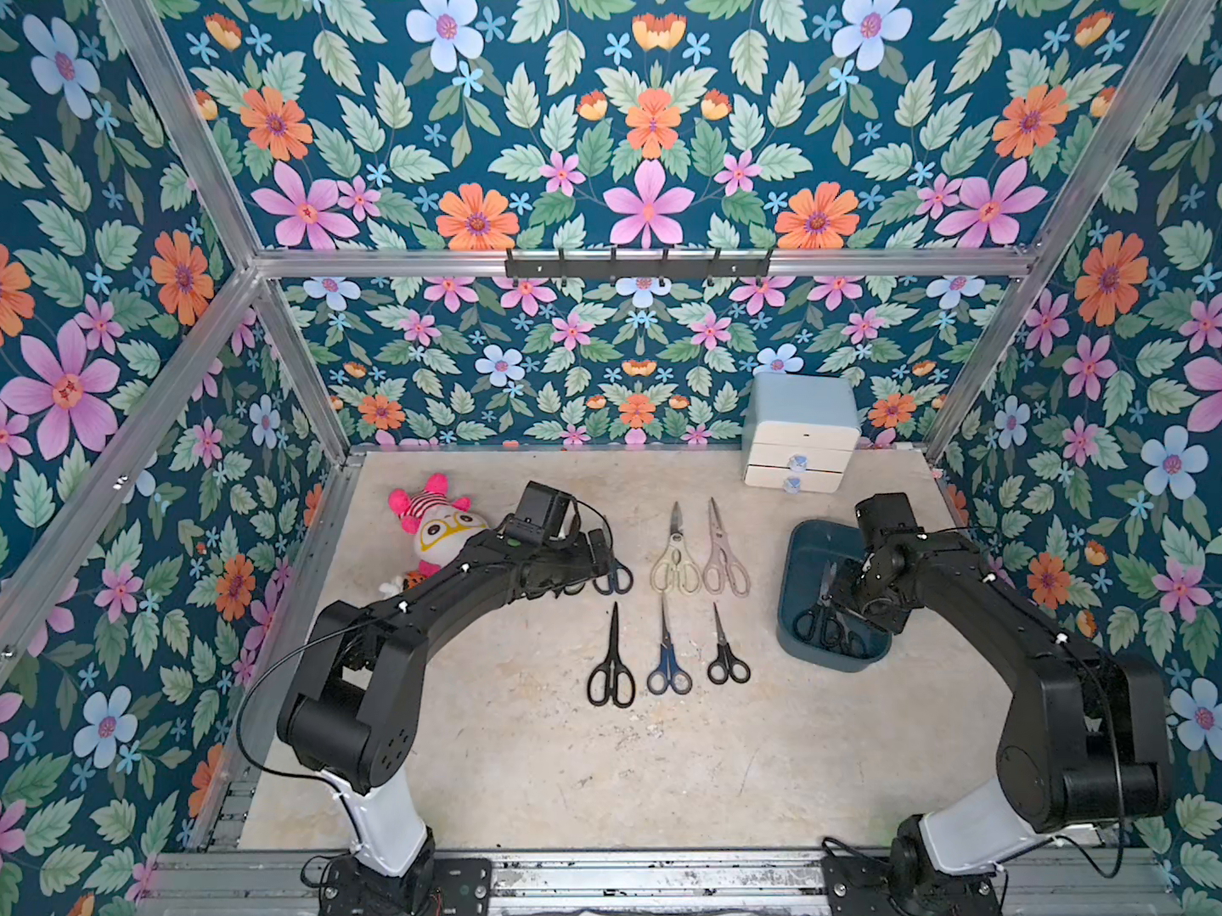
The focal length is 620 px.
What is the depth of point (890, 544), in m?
0.694
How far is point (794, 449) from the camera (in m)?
1.101
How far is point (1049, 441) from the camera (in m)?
0.957
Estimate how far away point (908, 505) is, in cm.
74.5
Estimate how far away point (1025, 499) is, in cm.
101.0
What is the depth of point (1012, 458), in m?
1.040
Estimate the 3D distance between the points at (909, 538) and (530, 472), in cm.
71.5
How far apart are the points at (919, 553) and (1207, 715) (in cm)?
42.3
